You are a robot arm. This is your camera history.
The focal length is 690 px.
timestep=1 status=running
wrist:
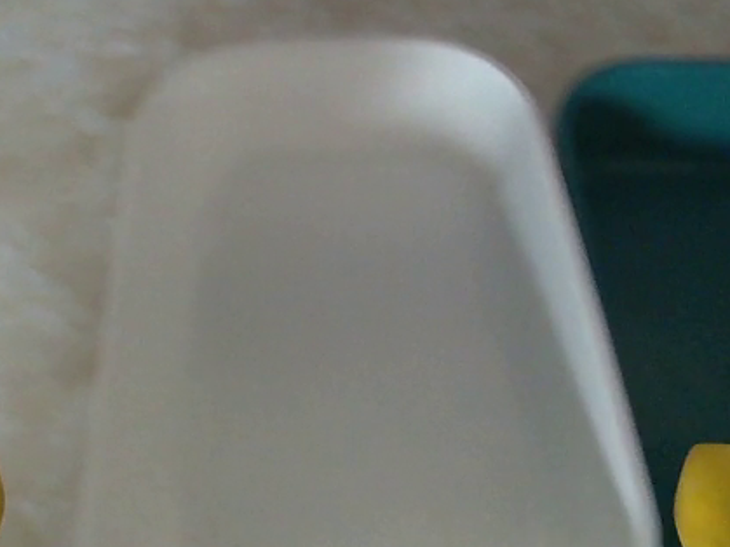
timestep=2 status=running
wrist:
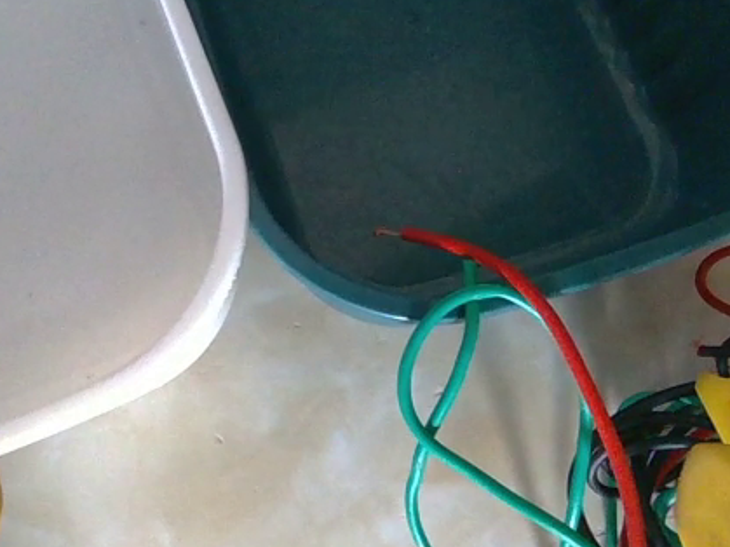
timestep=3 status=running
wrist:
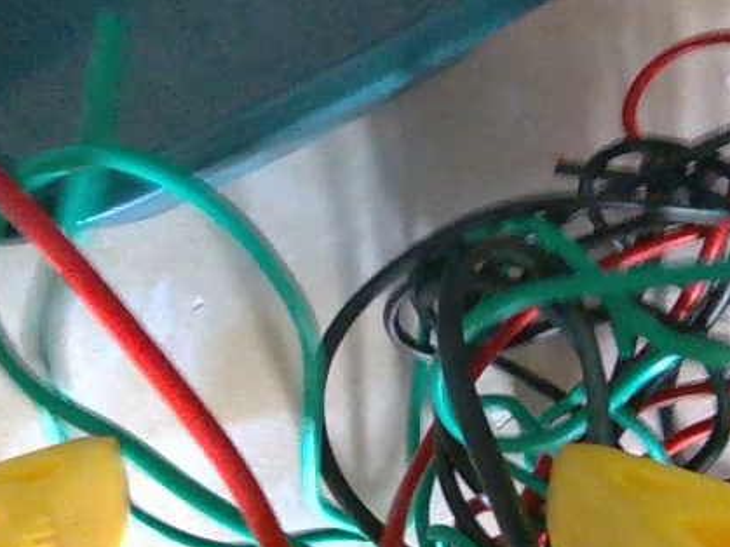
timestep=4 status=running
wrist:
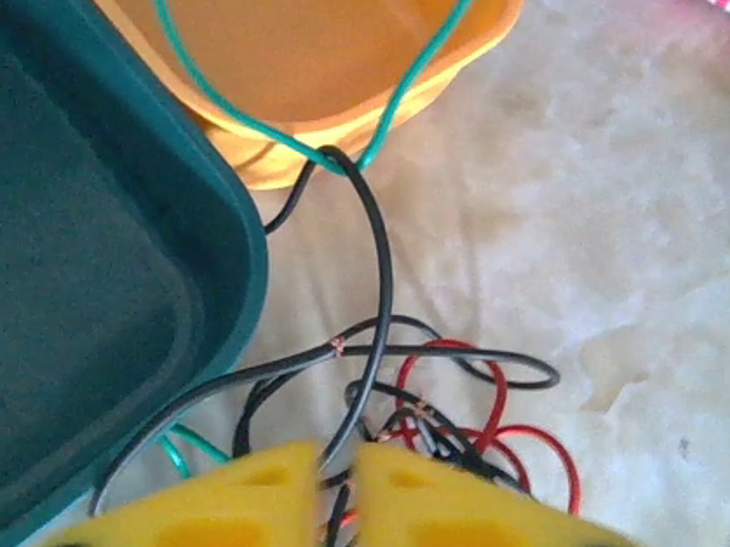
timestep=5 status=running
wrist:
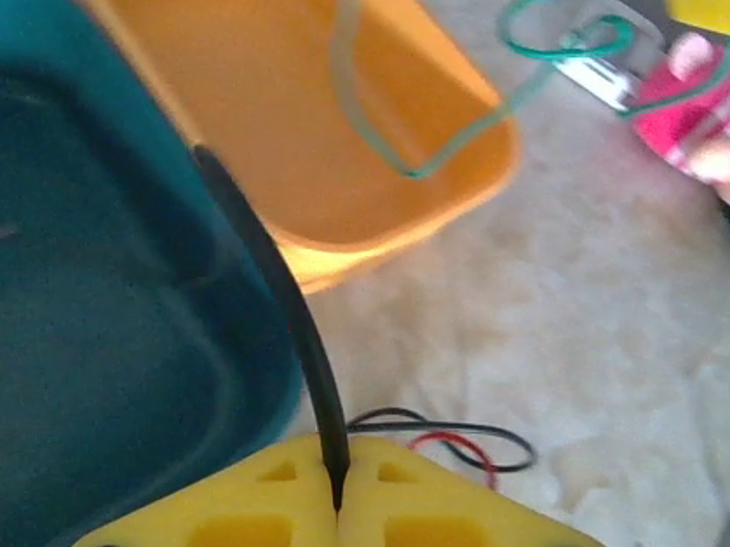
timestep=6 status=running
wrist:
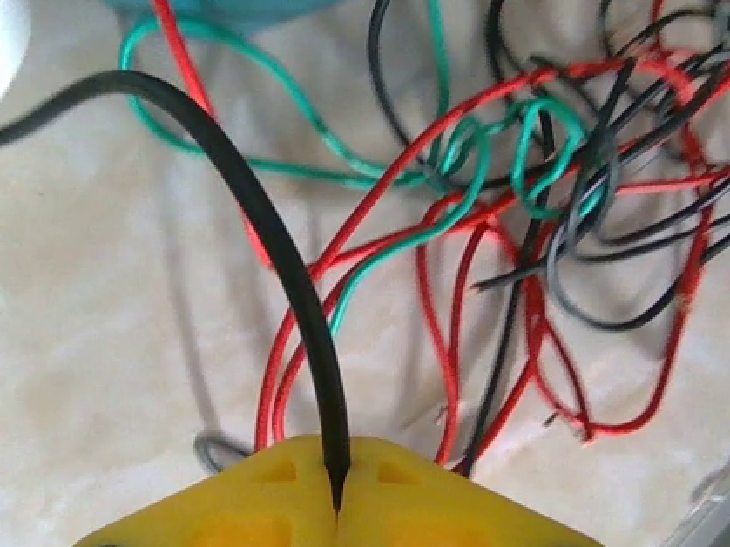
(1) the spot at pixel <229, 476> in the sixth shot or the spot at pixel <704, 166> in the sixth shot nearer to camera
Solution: the spot at pixel <229, 476> in the sixth shot
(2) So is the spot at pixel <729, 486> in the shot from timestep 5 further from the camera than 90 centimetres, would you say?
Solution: no
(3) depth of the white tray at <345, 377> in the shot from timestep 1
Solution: around 28.9 centimetres
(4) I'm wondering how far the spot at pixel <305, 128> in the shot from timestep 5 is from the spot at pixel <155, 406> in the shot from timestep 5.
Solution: around 17.6 centimetres
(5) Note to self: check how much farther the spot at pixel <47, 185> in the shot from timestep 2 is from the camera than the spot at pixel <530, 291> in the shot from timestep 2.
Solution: around 7.2 centimetres
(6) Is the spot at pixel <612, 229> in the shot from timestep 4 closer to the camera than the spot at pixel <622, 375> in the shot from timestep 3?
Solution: no
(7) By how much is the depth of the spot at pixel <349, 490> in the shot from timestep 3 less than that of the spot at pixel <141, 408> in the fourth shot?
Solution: 8.8 centimetres
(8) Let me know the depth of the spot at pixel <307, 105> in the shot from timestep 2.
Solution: around 23.9 centimetres
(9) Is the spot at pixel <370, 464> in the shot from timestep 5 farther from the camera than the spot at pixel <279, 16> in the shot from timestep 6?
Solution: no
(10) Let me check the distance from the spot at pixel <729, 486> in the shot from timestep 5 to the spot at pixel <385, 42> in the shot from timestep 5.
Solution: around 29.9 centimetres
